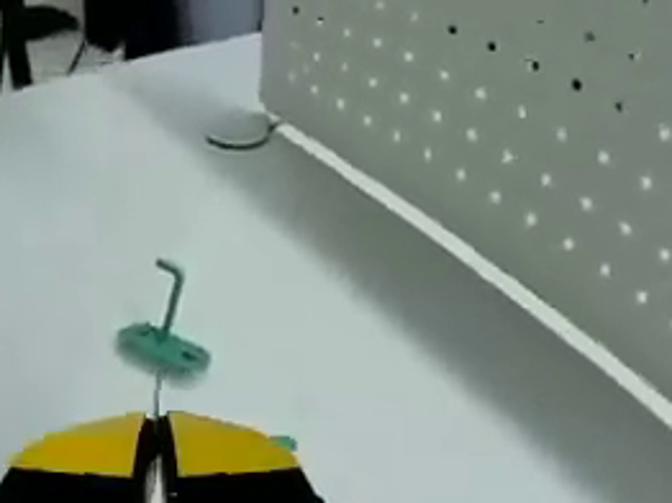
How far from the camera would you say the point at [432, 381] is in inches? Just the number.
10.3
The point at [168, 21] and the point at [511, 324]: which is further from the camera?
point at [168, 21]
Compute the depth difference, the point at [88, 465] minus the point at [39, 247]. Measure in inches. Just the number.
-7.9
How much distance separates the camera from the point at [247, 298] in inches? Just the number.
11.2
